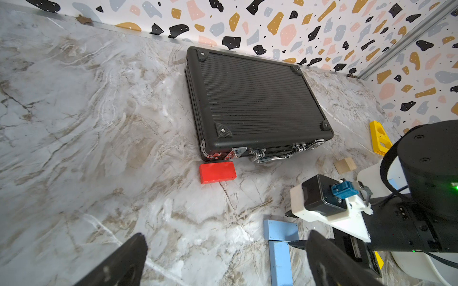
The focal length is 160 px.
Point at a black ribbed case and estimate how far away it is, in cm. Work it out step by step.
Position in the image: (255, 99)
Endpoints: (250, 56), (270, 161)
Size in the image = sqrt((270 - 250)^2 + (161 - 56)^2) = 107 px
Real size ≈ 21.8 cm
Depth = focal length * real size / size in the image = 160 * 21.8 / 107 = 32.6 cm
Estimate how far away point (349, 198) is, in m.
0.17
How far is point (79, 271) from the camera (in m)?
0.18
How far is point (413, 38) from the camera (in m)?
0.60
